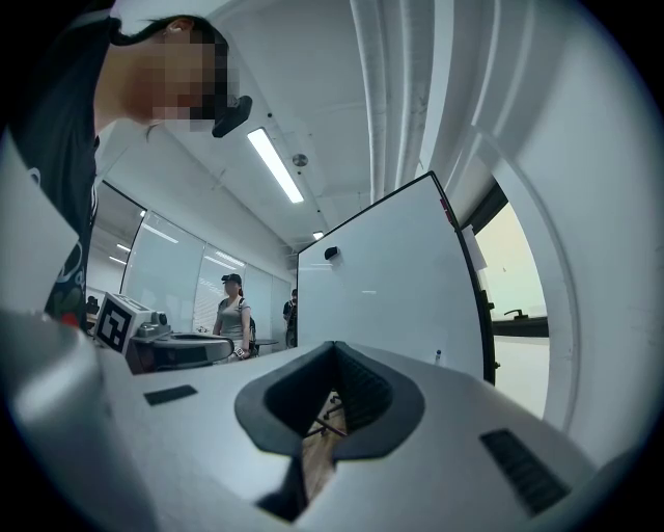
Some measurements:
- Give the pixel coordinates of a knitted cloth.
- There isn't a knitted cloth in this view.
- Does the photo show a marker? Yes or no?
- Yes
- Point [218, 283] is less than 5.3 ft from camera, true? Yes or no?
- No
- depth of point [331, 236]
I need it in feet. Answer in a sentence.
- The distance between the lens and point [331, 236] is 3.6 ft.
